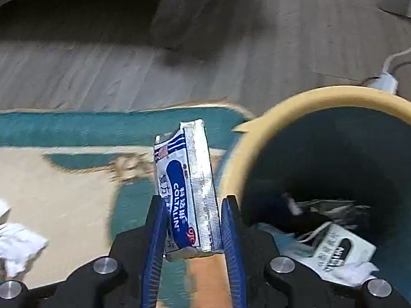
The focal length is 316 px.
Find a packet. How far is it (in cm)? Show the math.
Pixel: (188, 196)
Edge pixels: (177, 130), (197, 255)
Size in pixels = √((197 − 177)² + (255 − 130)²) = 127 px
Actual size ≈ 5.1 cm
Distance = focal length × actual size / size in pixels = 316 × 5.1 / 127 = 12.7 cm
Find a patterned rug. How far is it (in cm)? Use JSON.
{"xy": [35, 181], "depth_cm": 30.1}
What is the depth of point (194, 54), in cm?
70.7
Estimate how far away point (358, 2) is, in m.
0.77
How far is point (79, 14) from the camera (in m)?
0.86
